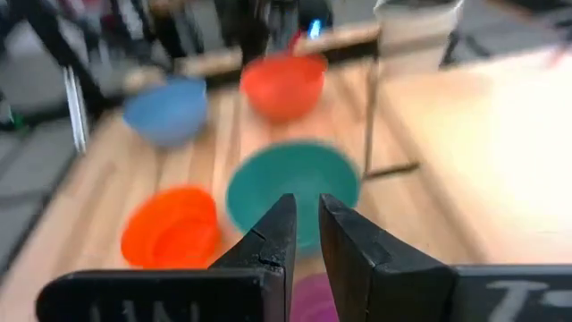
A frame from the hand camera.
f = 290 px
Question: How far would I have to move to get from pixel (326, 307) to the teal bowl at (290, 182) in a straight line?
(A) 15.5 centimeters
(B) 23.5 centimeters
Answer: A

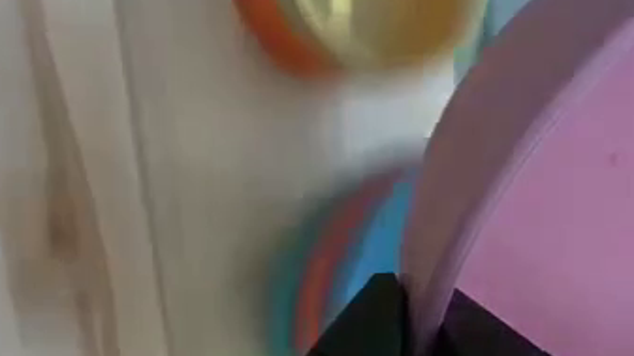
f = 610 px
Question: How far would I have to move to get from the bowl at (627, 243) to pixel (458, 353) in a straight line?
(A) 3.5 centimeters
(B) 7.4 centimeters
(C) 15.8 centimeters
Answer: B

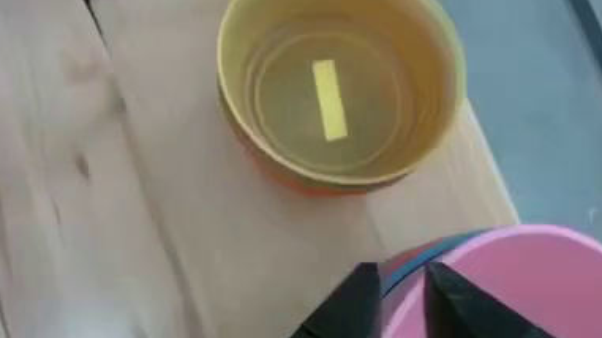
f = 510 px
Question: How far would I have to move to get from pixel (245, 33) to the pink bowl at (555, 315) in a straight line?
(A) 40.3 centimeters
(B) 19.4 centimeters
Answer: B

